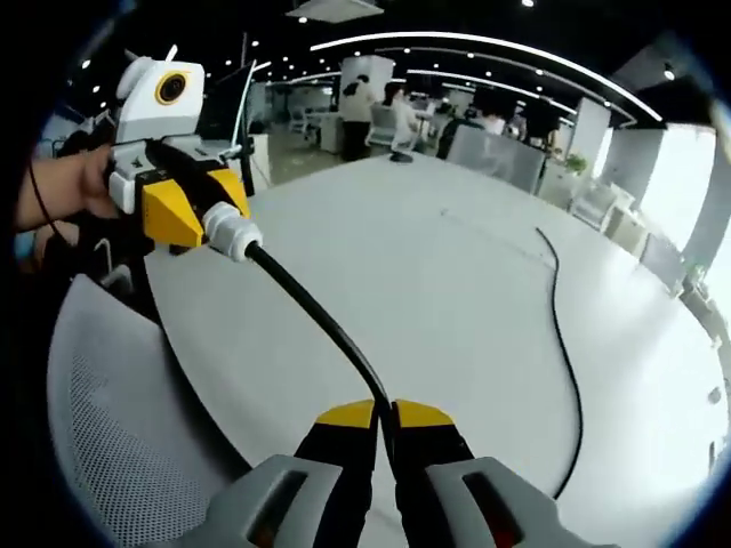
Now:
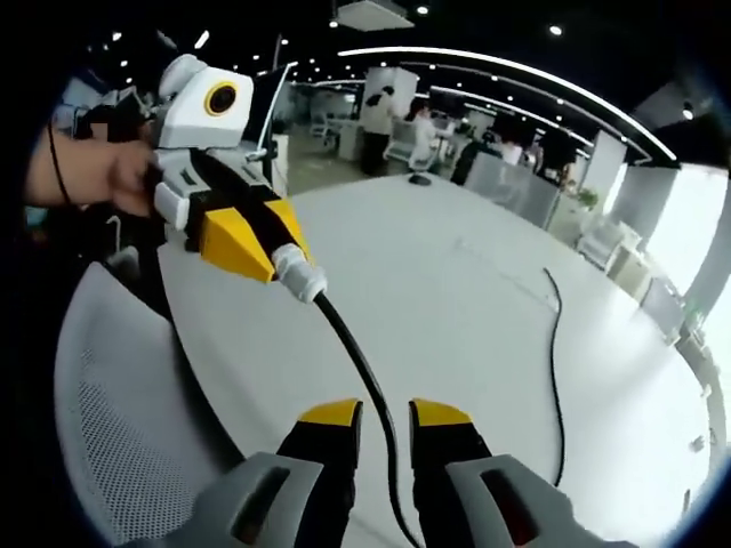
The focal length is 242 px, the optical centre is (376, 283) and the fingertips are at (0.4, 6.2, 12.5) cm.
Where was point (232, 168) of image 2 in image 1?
[183, 150]
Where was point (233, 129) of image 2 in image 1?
[186, 116]
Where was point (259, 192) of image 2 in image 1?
[205, 165]
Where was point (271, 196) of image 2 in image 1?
[216, 167]
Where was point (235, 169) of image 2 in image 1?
[186, 150]
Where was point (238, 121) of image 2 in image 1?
[190, 107]
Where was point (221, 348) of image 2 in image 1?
[207, 344]
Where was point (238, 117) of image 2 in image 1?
[190, 103]
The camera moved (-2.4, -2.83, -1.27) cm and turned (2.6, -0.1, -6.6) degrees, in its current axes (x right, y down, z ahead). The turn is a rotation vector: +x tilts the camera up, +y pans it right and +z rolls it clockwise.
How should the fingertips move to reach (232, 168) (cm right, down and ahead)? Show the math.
In image 1: (183, 150)
Lens distortion: too large to triangulate
Depth ≈ 13.2 cm
Right of the camera ≈ -10.0 cm
Down from the camera ≈ -8.0 cm
From the fingertips = (right, down, depth) − fingertips = (-10.0, -8.0, 13.2) − (0.4, 6.2, 12.5) = (-10.4, -14.2, 0.7) cm
Between the fingers? no
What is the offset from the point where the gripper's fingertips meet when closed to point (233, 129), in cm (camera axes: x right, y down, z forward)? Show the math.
In image 1: (186, 116)
Lens distortion: too large to triangulate
Depth ≈ 13.5 cm
Right of the camera ≈ -11.1 cm
Down from the camera ≈ -12.0 cm
From the fingertips = (right, down, depth) − fingertips = (-11.1, -12.0, 13.5) − (0.4, 6.2, 12.5) = (-11.5, -18.2, 1.0) cm
Between the fingers? no
